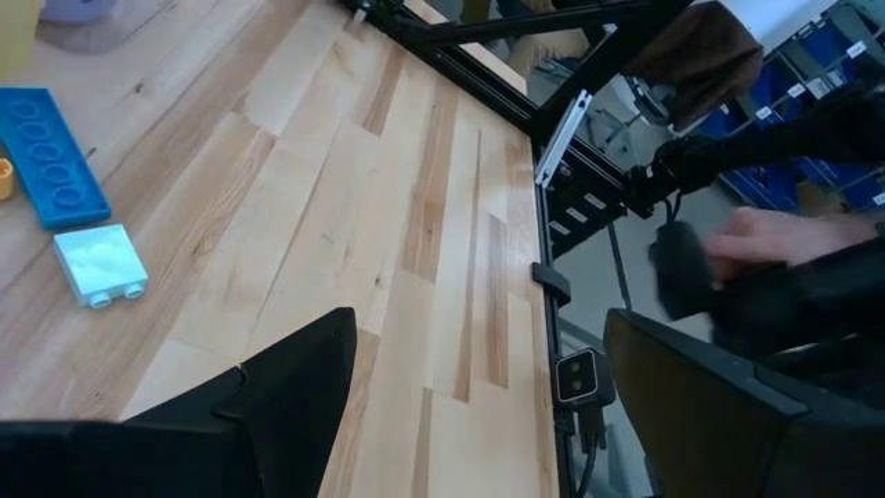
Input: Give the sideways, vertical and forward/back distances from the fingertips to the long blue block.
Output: Left: 0.239 meters; up: 0.004 meters; forward: 0.163 meters.
